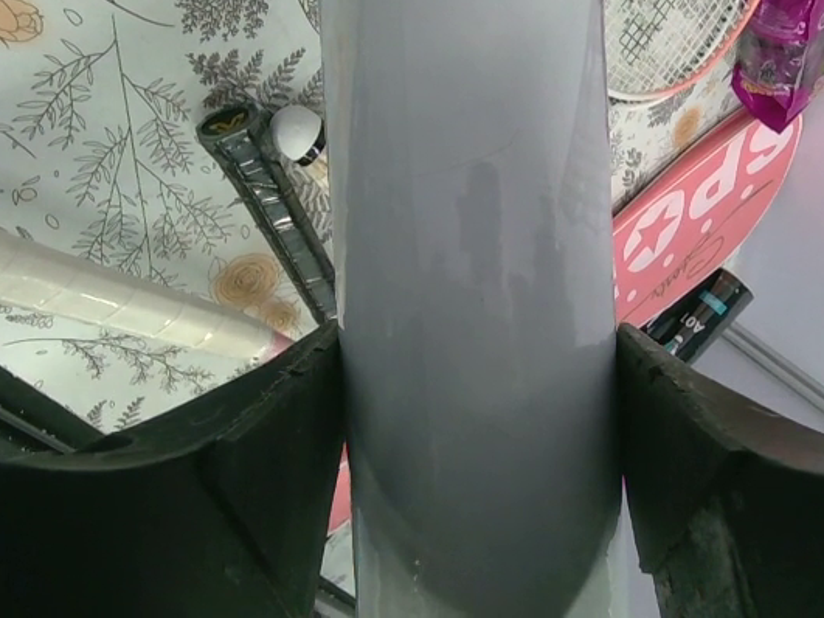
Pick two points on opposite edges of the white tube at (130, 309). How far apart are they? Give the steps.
Real size: about 2.4 cm
Edges: (123, 332), (141, 280)
Apparent size = sqrt((141 - 123)^2 + (332 - 280)^2) = 55 px
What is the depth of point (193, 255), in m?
0.320
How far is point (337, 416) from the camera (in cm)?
12.8
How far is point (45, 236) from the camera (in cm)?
26.7
